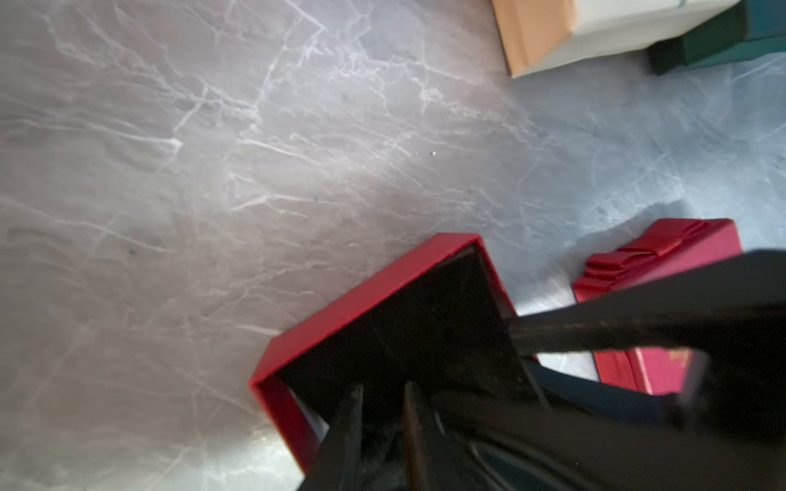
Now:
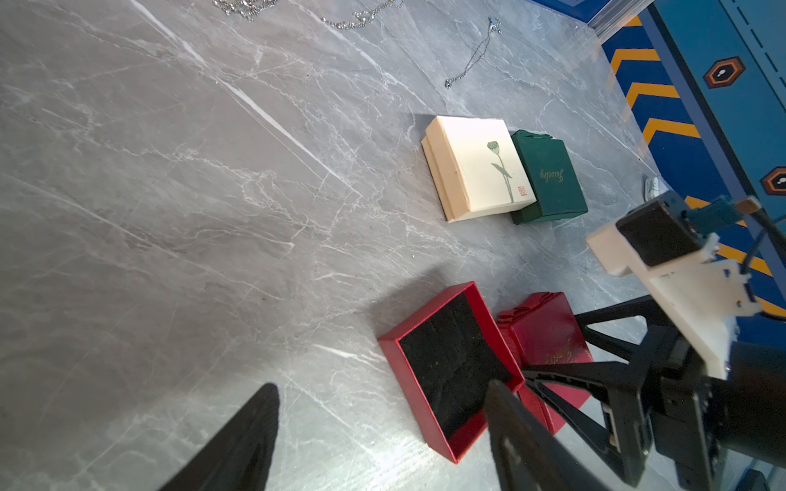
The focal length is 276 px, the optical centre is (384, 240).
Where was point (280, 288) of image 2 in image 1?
[163, 230]
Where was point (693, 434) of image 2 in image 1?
moved
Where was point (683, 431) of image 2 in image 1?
moved
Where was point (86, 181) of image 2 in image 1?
out of view
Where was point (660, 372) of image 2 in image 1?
moved
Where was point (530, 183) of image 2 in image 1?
out of view
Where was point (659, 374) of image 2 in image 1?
moved
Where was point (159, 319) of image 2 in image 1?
out of view
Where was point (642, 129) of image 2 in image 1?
out of view
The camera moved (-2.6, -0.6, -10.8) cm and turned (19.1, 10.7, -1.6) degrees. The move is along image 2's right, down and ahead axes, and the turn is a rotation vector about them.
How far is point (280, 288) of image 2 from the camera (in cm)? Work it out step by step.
In image 1: (163, 230)
Lens distortion: small
With the camera's turn undone = (163, 230) rotated by (-19.1, -10.7, 1.6) degrees = (47, 324)
Parallax in x = 47 - 280 = -233 px
Pixels from centre = 47 - 384 = -337 px
Depth = (focal length × move right - pixels from centre × move ahead) / parallax = (276 × (-2.6) - (-337) × (-10.8)) / (-233) = (-717.6 - 3639.6) / (-233) = -4357.2 / (-233) = 18.7 cm
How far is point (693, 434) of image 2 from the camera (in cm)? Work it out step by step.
In image 1: it moved, so can't triangulate
Depth ≈ 14.4 cm
